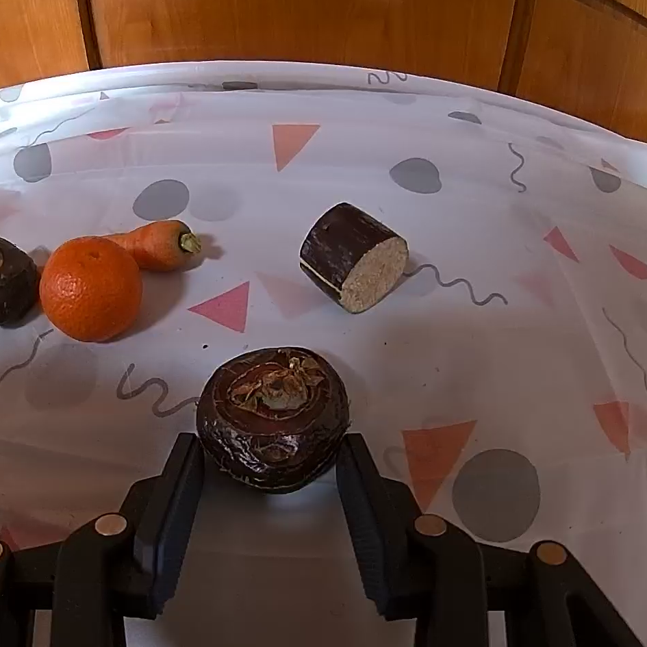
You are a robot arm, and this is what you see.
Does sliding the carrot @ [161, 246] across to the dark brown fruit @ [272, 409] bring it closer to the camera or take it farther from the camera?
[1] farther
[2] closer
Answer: 2
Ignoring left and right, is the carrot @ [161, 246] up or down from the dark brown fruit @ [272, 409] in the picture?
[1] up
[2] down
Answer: 1
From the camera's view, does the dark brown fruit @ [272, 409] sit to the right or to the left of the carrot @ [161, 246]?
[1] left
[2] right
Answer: 2
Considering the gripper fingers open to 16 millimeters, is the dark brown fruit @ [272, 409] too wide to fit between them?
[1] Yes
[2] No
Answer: 1
